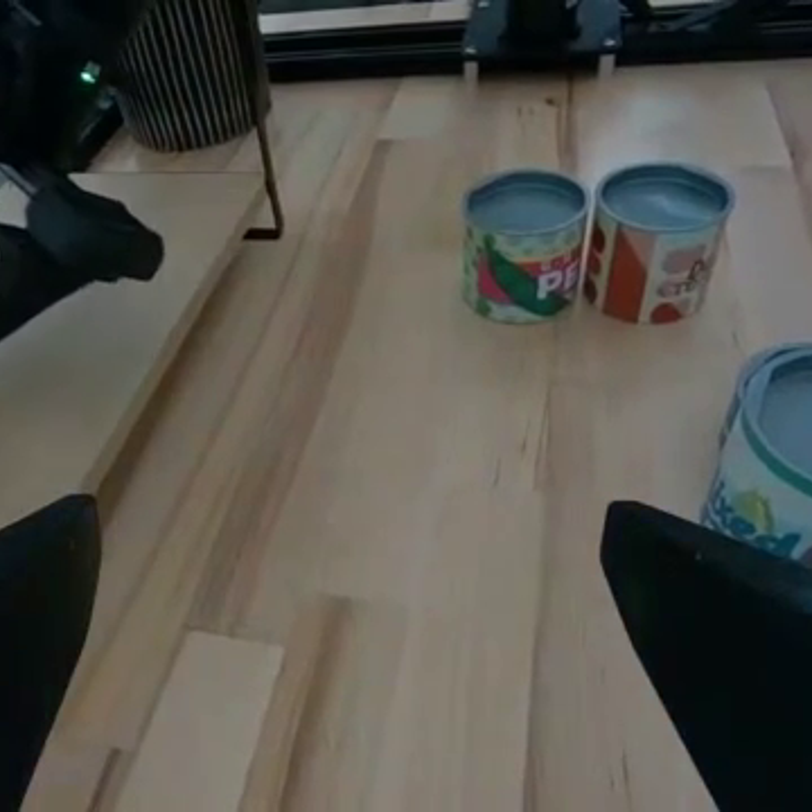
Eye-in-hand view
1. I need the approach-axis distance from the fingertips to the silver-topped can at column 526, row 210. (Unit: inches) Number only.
11.8
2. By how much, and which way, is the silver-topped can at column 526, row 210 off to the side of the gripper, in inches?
right by 4.2
